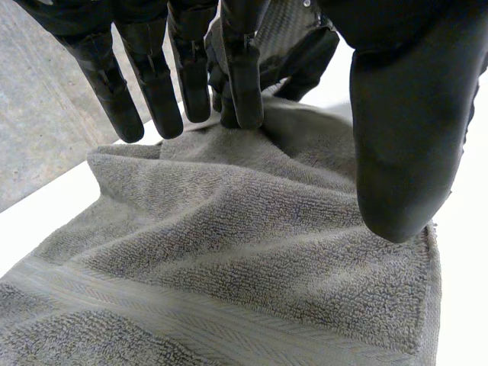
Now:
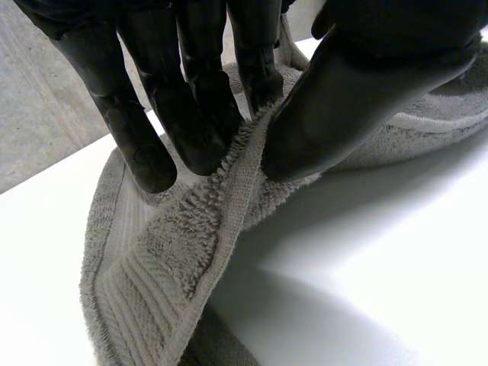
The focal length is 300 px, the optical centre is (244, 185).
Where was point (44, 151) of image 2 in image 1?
[65, 155]
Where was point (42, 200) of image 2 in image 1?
[63, 204]
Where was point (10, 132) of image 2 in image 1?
[34, 139]
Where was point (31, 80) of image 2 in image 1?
[51, 90]
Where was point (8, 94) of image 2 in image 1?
[31, 104]
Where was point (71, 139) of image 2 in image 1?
[89, 144]
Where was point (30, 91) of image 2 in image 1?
[50, 100]
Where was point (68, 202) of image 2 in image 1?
[85, 207]
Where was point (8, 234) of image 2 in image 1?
[34, 237]
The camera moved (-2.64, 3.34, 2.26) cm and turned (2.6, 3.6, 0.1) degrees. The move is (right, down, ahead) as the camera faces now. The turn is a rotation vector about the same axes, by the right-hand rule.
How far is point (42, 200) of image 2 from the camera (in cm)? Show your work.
In image 1: (63, 204)
Lens distortion: small
Corrected for the turn = (63, 204) rotated by (-2.6, -3.6, -0.1) degrees = (35, 219)
Disparity in y = 219 − 200 = 19 px
Pixels from centre = 219 − 185 = 34 px
Depth = (focal length × move down − pixels from centre × move ahead) ÷ disparity = (300 × 3.34 − 34 × 2.26) ÷ 19 = (1002 − 76.84) ÷ 19 = 925.16 ÷ 19 = 48.7 cm
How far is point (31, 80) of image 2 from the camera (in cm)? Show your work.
In image 1: (51, 90)
Lens distortion: small
Corrected for the turn = (51, 90) rotated by (-2.6, -3.6, -0.1) degrees = (26, 101)
Disparity in y = 101 − 80 = 21 px
Pixels from centre = 101 − 185 = -84 px
Depth = (focal length × move down − pixels from centre × move ahead) ÷ disparity = (300 × 3.34 − (-84) × 2.26) ÷ 21 = (1002 − (-189.84)) ÷ 21 = 1191.84 ÷ 21 = 56.8 cm
